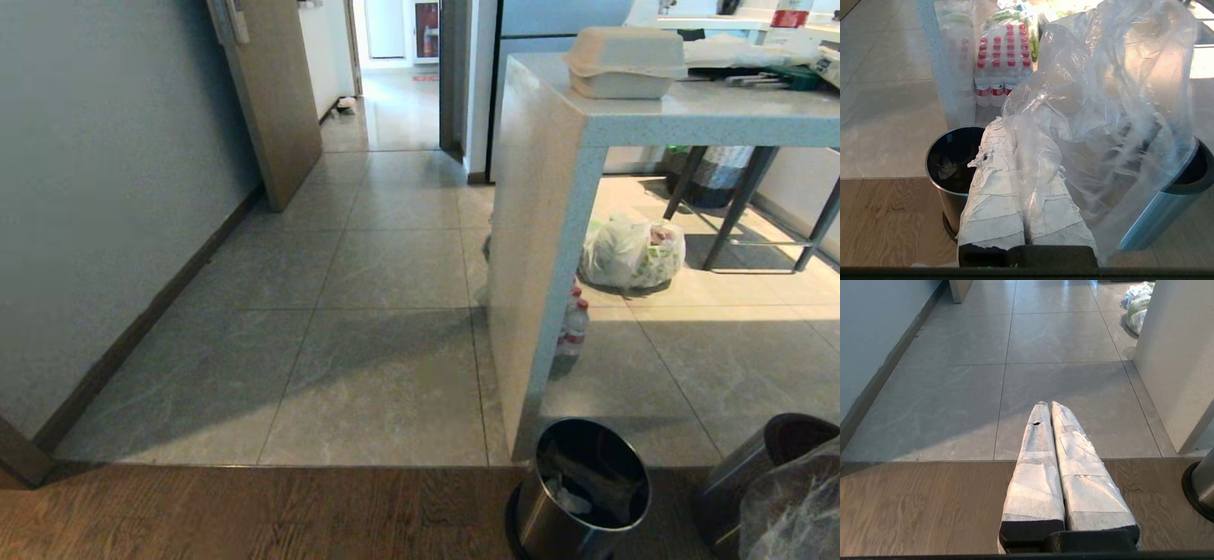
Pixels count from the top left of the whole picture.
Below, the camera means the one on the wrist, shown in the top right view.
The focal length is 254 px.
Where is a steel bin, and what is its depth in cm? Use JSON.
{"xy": [1188, 195], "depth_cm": 49.4}
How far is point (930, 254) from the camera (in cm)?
72.1
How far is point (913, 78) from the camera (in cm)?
131.2
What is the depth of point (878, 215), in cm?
81.2
